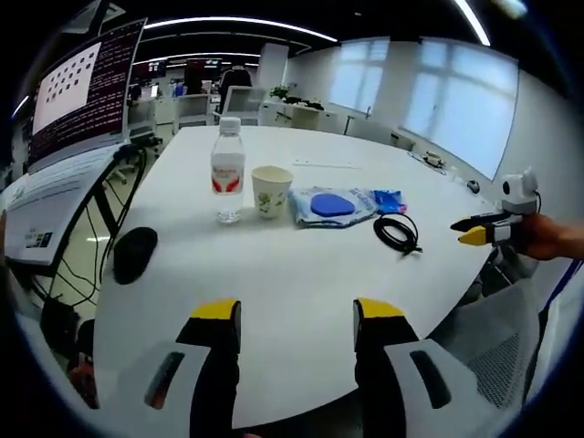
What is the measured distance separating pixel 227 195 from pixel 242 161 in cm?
5.9

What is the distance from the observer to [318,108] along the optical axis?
3.273 m

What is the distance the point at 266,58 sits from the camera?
181.94 inches

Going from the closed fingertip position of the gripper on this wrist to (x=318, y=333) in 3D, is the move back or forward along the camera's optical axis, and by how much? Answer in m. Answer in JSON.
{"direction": "forward", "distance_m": 0.074}

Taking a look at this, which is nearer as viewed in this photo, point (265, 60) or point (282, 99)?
point (282, 99)

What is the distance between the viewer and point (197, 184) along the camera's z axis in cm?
40.8

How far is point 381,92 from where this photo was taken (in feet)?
8.622

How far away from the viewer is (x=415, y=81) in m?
2.015

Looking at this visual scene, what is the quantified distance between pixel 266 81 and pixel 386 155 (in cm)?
588.1

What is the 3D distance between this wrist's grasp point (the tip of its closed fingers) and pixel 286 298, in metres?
0.120

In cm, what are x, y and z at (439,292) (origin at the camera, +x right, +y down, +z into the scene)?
(26.7, 14.1, 27.0)

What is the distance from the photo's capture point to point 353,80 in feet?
10.261

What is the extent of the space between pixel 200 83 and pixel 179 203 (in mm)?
3166

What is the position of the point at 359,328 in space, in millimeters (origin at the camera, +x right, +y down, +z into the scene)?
(31, 56, 82)

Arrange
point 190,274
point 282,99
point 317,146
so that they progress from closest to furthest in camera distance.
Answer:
point 190,274
point 317,146
point 282,99

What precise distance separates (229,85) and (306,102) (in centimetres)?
176.1

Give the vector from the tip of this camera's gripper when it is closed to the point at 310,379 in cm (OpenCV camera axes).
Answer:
(1.7, 12.0, 2.6)

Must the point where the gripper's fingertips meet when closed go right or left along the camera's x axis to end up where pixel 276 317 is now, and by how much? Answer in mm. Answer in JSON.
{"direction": "left", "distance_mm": 23}

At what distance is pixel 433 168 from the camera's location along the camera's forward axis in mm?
1275

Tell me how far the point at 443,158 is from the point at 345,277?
269.7cm

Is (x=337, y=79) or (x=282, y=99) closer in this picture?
(x=282, y=99)

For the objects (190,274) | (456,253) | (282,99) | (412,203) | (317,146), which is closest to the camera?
(190,274)

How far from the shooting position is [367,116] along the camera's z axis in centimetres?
301.9

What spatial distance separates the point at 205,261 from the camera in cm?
25.1

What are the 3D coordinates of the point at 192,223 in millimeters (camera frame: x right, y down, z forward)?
(-186, 10, 305)

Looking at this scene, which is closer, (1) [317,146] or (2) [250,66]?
(1) [317,146]

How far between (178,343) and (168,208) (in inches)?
13.60
